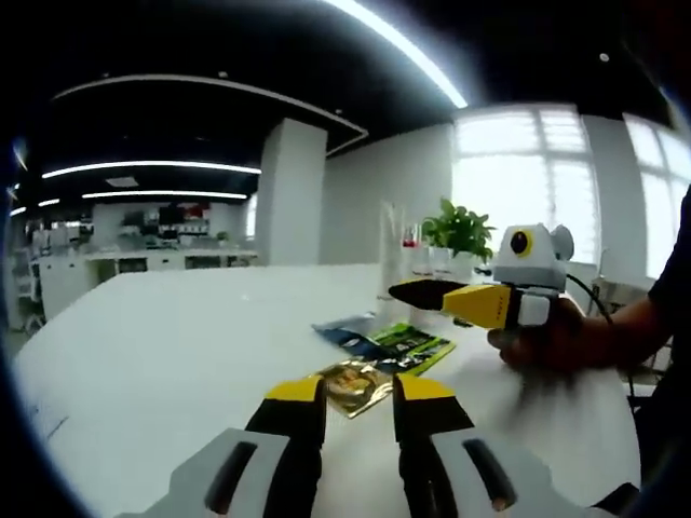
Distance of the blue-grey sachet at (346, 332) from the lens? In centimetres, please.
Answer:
28.5 cm
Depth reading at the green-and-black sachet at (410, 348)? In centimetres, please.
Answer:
24.8 cm
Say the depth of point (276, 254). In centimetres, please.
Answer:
261.4 cm
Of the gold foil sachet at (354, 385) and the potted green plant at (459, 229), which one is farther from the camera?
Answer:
the potted green plant
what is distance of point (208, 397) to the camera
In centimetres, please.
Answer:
12.9 cm
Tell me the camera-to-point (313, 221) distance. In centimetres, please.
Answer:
287.7 cm
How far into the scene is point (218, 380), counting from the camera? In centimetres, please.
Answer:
15.4 cm
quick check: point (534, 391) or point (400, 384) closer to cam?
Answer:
point (400, 384)
